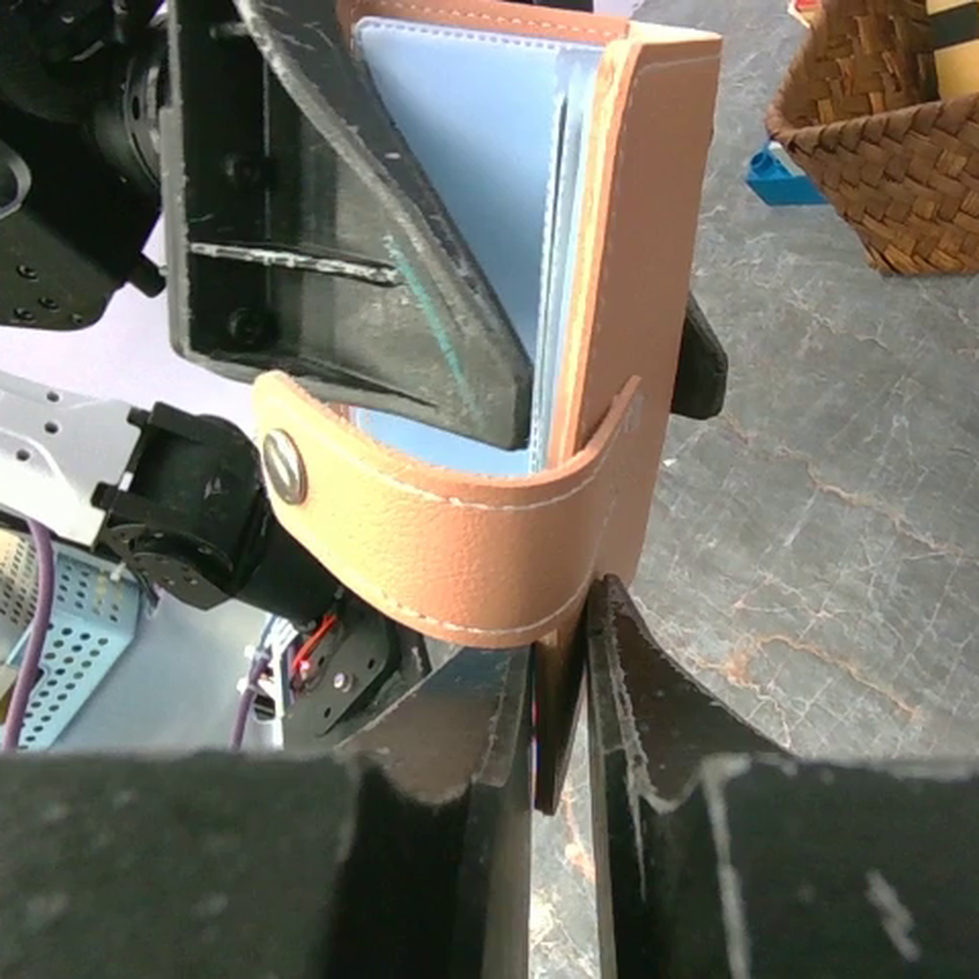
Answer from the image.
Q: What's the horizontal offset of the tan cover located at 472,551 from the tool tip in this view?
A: 10 millimetres to the left
